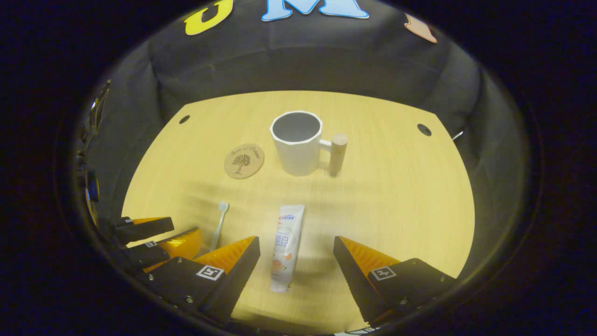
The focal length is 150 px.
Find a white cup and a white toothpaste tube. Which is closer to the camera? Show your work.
White cup: pixel (295, 129), depth ≈ 24.5 cm
White toothpaste tube: pixel (291, 211), depth ≈ 21.7 cm
Depths: 21.7 < 24.5
Closer to the camera: white toothpaste tube
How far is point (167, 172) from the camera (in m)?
0.301
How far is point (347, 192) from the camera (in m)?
0.248
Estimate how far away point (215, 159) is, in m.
0.305
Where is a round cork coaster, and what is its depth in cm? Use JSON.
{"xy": [243, 161], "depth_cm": 29.3}
